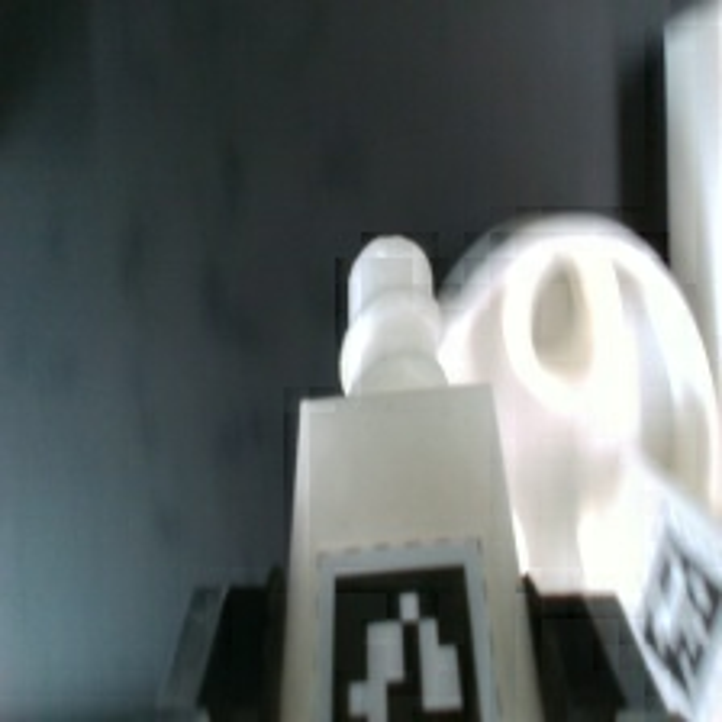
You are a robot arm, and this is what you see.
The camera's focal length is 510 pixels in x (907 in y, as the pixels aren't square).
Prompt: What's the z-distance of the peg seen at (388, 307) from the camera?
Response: 3.7 in, roughly.

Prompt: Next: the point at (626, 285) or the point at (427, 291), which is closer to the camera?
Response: It's the point at (427, 291).

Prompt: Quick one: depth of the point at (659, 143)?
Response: 7.4 in, roughly.

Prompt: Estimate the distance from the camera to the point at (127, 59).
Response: Its depth is about 7.3 in.

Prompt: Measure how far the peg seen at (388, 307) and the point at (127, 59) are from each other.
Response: roughly 5.6 in

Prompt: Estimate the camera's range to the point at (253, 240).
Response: 7.5 in from the camera.

